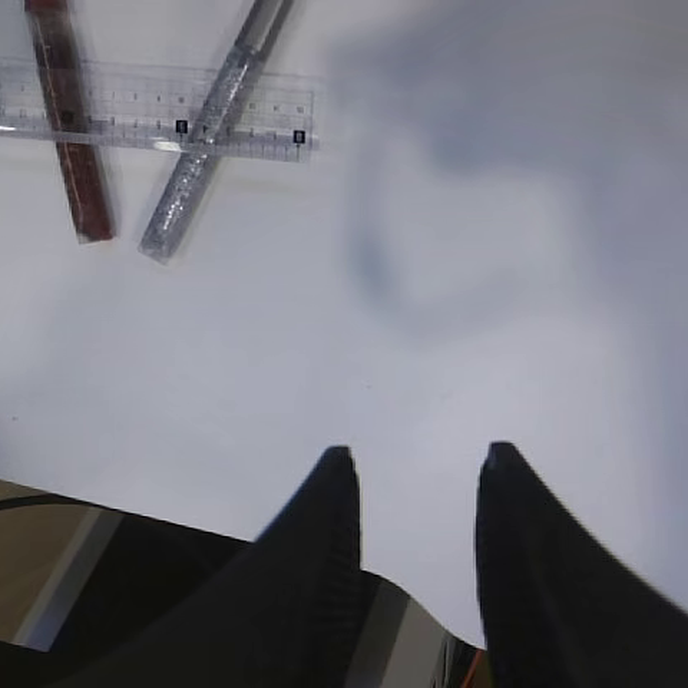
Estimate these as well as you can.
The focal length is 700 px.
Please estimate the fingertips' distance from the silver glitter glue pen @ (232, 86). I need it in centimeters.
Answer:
22.3 centimeters
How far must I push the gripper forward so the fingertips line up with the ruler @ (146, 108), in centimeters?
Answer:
21.6 centimeters
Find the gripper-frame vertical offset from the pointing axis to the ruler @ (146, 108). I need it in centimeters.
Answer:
up: 2.9 centimeters
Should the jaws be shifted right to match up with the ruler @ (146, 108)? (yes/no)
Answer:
no
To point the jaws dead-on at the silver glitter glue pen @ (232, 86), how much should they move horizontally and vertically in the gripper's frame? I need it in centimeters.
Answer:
left: 7.1 centimeters, then up: 3.9 centimeters
